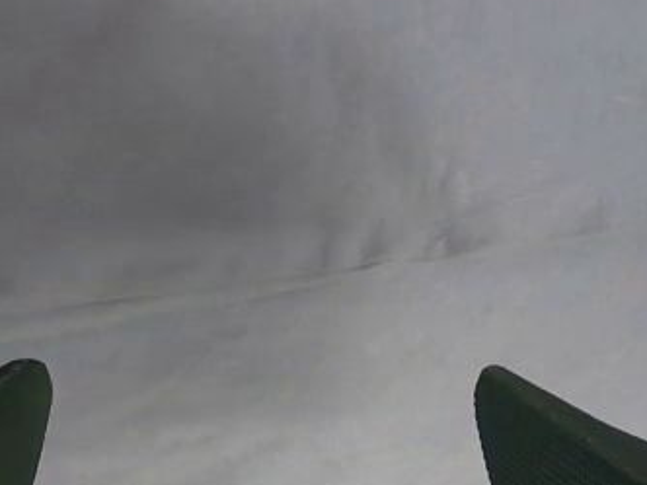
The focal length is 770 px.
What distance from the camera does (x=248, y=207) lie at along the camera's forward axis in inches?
6.92

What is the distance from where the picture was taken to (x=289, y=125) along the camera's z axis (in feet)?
0.558

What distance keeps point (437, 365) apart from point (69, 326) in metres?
0.099

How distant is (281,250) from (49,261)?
54 mm

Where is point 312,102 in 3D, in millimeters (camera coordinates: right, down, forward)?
(-3, -30, 169)

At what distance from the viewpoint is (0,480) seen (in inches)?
4.66

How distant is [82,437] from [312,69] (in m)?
0.109

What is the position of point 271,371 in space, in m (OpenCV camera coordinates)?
(-0.014, 0.034, 0.198)

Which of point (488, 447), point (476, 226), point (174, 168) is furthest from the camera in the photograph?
point (476, 226)

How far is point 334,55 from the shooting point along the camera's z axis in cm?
16.6

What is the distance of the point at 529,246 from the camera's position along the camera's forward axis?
20.3 cm

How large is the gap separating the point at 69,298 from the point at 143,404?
0.036 metres

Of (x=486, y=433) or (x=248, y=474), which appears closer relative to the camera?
(x=486, y=433)

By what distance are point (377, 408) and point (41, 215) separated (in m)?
0.105

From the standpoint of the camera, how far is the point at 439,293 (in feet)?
0.660

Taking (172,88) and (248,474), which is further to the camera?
(248,474)

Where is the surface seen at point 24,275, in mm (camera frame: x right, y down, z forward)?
(-68, 7, 168)

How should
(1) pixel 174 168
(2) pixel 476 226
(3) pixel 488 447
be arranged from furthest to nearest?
(2) pixel 476 226
(1) pixel 174 168
(3) pixel 488 447

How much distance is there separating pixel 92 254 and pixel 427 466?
4.77 inches

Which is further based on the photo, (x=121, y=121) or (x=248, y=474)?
(x=248, y=474)

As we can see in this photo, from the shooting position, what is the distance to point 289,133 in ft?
0.561

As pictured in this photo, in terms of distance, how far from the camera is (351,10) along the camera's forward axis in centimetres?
16.3

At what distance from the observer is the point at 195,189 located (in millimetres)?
170
